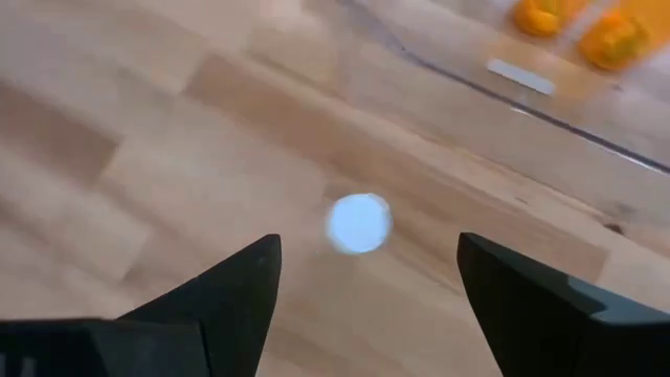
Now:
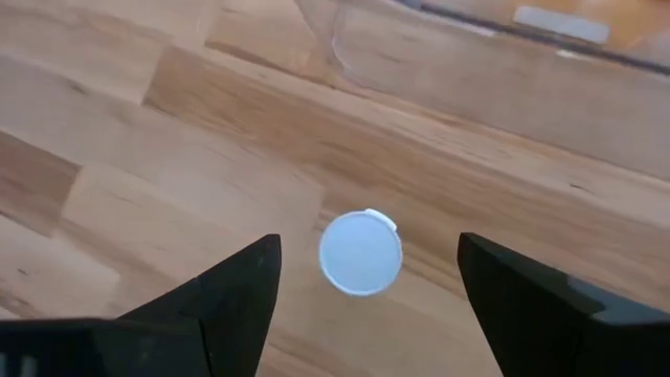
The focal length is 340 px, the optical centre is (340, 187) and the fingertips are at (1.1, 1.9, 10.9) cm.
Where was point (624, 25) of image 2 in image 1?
[567, 85]
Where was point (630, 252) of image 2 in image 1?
[556, 254]
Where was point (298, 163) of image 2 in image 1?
[309, 159]
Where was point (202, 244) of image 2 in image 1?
[221, 215]
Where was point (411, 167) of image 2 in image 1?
[400, 171]
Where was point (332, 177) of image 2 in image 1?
[335, 173]
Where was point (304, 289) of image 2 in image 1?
[305, 258]
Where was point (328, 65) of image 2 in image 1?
[344, 84]
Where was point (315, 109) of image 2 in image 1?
[329, 118]
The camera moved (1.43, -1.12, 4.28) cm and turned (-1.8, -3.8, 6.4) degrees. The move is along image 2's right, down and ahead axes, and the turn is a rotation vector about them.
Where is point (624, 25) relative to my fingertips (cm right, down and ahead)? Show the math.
Same point in image 1: (567, 85)
Lens distortion: small
With the camera's turn undone = (567, 85) rotated by (1.8, 3.8, -6.4) degrees = (590, 40)
Disparity in x = 590 − 624 = -34 px
Pixels from centre = 590 − 340 = 250 px
Depth = (focal length × move right − pixels from centre × move ahead) ÷ disparity = (340 × 1.43 − 250 × 4.28) ÷ (-34) = (486.2 − 1070) ÷ (-34) = -583.8 ÷ (-34) = 17.2 cm
Right of the camera ≈ 14.6 cm
Down from the camera ≈ -8.3 cm
Offset = (right, down, depth) − fingertips = (14.6, -8.3, 17.2) − (1.1, 1.9, 10.9) = (13.5, -10.2, 6.3) cm
If I closed now, would that point be between the fingertips? no
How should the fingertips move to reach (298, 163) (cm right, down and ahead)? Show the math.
Same point in image 1: (309, 159)
Lens distortion: small
With the camera's turn undone = (309, 159) rotated by (1.8, 3.8, -6.4) degrees = (328, 151)
Disparity in x = 328 − 298 = 30 px
Pixels from centre = 328 − 340 = -12 px
Depth = (focal length × move right − pixels from centre × move ahead) ÷ disparity = (340 × 1.43 − (-12) × 4.28) ÷ 30 = (486.2 − (-51.36)) ÷ 30 = 537.56 ÷ 30 = 17.9 cm
Right of the camera = (x − centre x) × depth ÷ focal length = (298 − 340) × 17.9 ÷ 340 = -2.2 cm
Down from the camera = (y − centre y) × depth ÷ focal length = (163 − 187) × 17.9 ÷ 340 = -1.3 cm
Offset = (right, down, depth) − fingertips = (-2.2, -1.3, 17.9) − (1.1, 1.9, 10.9) = (-3.3, -3.2, 7.0) cm
If I closed now, would that point be between the fingertips? no
